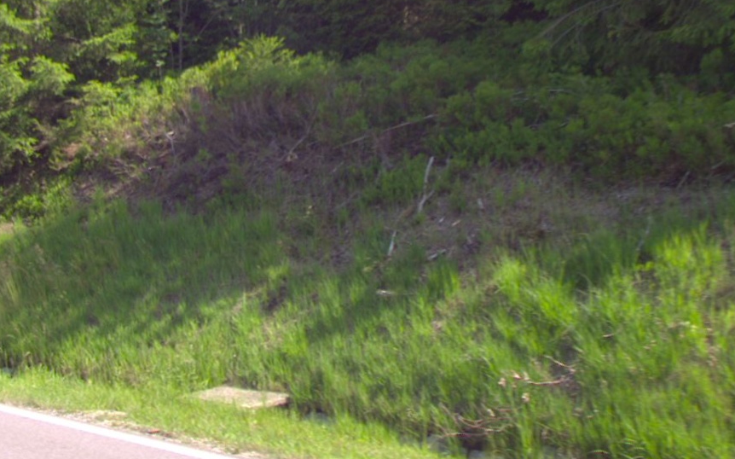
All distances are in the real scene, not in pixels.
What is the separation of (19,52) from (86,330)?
6.51 metres

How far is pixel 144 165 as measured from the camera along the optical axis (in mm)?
13020

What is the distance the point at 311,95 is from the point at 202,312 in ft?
12.6

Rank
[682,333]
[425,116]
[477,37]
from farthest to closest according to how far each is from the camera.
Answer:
[477,37]
[425,116]
[682,333]

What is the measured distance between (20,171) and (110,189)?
2.81 metres

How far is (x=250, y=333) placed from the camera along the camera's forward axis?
9.10 m

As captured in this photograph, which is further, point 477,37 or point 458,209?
point 477,37

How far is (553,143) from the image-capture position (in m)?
9.80

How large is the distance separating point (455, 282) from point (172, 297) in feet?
11.6

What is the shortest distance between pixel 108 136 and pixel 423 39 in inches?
217

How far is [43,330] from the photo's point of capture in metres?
10.5

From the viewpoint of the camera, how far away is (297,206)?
10.8 metres

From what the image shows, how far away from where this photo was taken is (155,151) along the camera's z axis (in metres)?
13.3

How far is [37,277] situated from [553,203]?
22.9 feet

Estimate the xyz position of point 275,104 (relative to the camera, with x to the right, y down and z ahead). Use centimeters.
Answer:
(-130, -173, 1205)

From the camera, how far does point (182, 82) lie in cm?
1481

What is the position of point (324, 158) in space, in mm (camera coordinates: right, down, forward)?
(-584, -905, 11219)

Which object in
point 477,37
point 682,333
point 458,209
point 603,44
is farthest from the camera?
point 477,37

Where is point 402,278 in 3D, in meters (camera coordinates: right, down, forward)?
(0.32, 0.49, 9.04)

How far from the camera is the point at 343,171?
10859 millimetres

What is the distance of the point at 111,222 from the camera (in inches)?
475

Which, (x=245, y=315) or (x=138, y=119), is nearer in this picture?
(x=245, y=315)
